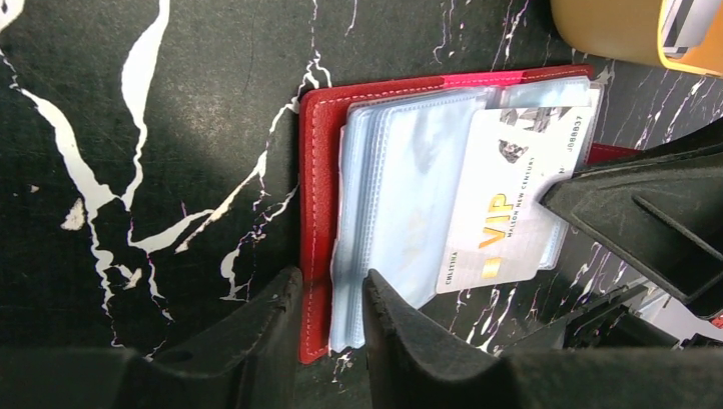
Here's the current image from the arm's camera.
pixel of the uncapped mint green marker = Not in this picture.
white VIP credit card position in the image = 502,207
